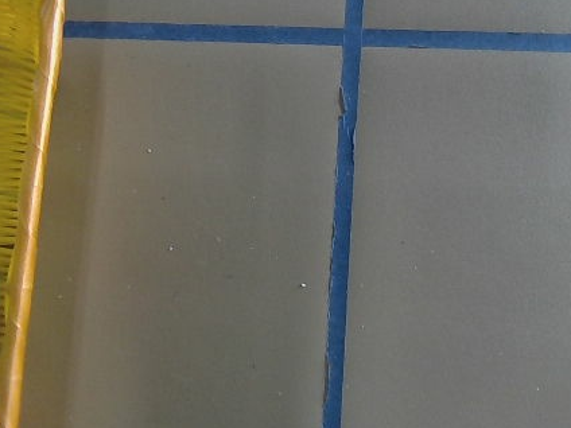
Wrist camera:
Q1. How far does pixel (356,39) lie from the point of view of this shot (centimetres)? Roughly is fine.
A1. about 35 cm

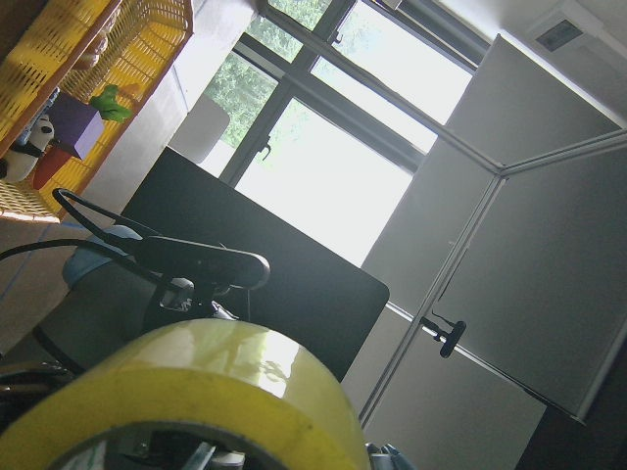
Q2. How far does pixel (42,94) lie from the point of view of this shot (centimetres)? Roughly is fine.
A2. about 51 cm

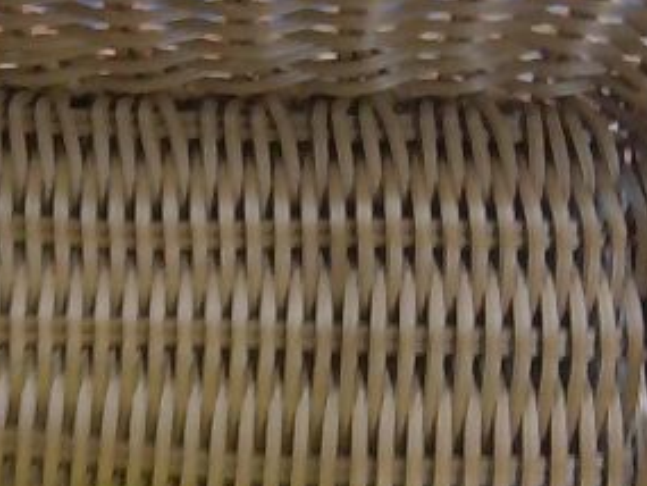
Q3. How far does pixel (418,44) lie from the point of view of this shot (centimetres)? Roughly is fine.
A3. about 21 cm

